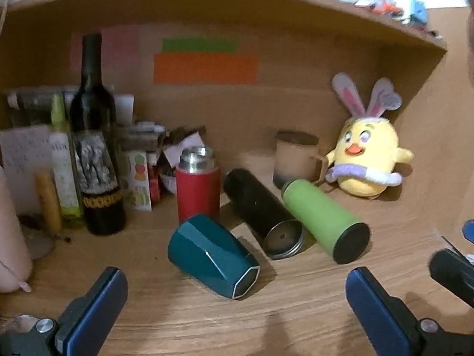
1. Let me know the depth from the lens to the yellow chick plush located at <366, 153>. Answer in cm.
Approx. 48.1 cm.
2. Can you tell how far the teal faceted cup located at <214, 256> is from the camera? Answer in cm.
Approx. 26.5 cm.
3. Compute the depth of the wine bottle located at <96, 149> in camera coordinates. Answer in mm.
Approx. 310 mm.
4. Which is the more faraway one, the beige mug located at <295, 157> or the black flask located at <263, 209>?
The beige mug.
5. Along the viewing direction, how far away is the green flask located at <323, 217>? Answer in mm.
Approx. 354 mm.
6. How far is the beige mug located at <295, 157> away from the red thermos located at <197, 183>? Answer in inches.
Approx. 9.5 in.
